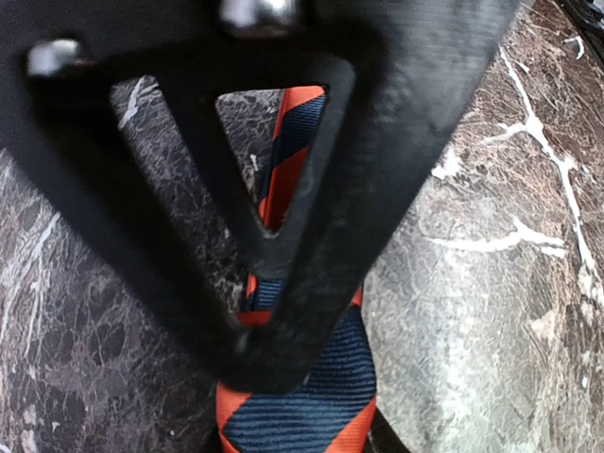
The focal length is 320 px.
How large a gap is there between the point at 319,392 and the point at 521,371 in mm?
85

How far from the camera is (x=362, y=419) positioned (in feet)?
0.22

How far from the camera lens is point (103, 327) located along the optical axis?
10.7 cm

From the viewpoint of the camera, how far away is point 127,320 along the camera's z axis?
0.11 meters

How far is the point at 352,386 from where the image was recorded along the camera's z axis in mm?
73

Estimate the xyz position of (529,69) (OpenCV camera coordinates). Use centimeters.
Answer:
(15.4, -10.4, 15.5)

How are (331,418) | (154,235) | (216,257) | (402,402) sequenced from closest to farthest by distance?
(154,235) < (331,418) < (402,402) < (216,257)

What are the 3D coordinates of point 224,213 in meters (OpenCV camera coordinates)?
(-0.021, -0.004, 0.098)

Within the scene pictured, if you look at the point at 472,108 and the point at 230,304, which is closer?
the point at 230,304

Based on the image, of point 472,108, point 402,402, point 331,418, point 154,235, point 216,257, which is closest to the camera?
point 154,235

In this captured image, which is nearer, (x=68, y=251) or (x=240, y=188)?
(x=240, y=188)

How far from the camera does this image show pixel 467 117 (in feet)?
0.45

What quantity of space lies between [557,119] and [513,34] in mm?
86

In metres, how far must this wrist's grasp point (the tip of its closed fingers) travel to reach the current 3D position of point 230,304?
0.04

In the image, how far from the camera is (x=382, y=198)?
0.118 ft

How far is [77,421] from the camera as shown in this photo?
92 mm

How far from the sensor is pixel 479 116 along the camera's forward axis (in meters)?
0.14

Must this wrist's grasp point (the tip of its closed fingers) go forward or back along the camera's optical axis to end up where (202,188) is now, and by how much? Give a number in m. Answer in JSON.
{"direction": "forward", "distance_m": 0.035}

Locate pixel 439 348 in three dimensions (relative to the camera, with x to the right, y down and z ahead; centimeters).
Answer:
(5.1, 4.2, 10.0)

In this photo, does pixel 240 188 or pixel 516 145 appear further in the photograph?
pixel 516 145

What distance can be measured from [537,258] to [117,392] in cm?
17.5

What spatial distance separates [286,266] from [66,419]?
0.11 meters

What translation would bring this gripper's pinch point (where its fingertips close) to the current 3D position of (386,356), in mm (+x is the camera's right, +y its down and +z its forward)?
(29, -11, 8)

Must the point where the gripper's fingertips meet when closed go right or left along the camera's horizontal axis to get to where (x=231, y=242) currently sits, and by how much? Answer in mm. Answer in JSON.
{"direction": "left", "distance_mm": 25}

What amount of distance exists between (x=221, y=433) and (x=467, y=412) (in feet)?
0.28

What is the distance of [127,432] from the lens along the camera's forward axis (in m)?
0.09
